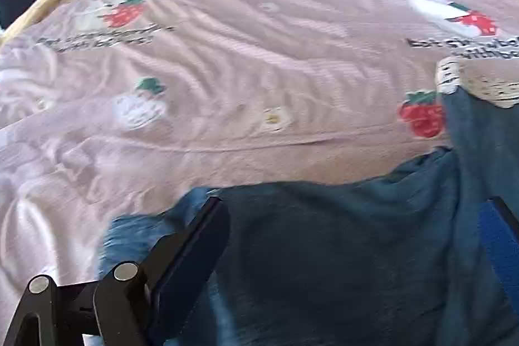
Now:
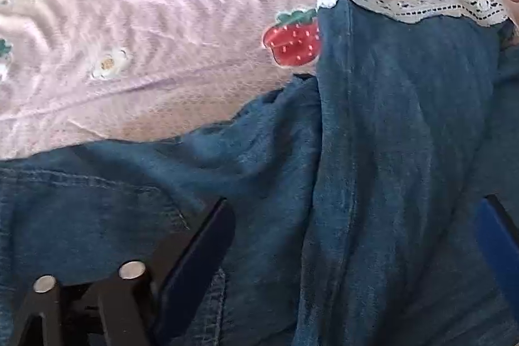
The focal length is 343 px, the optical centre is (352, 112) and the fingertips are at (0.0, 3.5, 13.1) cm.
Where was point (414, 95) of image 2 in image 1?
[516, 165]
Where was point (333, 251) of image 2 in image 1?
[467, 260]
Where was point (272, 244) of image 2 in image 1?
[427, 256]
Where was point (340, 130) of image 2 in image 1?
[472, 186]
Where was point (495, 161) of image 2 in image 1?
out of view
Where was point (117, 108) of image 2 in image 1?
[291, 157]
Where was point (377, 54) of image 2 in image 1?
[491, 135]
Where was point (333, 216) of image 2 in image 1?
[467, 239]
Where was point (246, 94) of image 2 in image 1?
[397, 156]
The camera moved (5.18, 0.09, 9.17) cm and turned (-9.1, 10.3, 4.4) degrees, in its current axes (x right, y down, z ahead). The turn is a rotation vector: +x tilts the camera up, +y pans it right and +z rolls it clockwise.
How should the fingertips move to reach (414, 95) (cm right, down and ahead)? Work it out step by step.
Same point in image 1: (516, 165)
Lens distortion: too large to triangulate
Depth by eye ≈ 19.3 cm
Right of the camera = (x - centre x) × depth / focal length = (414 - 352) × 19.3 / 343 = 3.5 cm
Down from the camera = (y - centre y) × depth / focal length = (95 - 112) × 19.3 / 343 = -1.0 cm
From the fingertips = (right, down, depth) - fingertips = (3.5, -1.0, 19.3) - (0.0, 3.5, 13.1) = (3.5, -4.5, 6.2) cm
Is that point where the fingertips would close? no
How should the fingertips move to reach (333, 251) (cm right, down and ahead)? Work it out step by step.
Same point in image 1: (467, 260)
Lens distortion: too large to triangulate
Depth by eye ≈ 14.1 cm
Right of the camera ≈ -0.8 cm
Down from the camera ≈ 6.0 cm
From the fingertips = (right, down, depth) - fingertips = (-0.8, 6.0, 14.1) - (0.0, 3.5, 13.1) = (-0.8, 2.5, 1.0) cm
Is that point where the fingertips would close? no
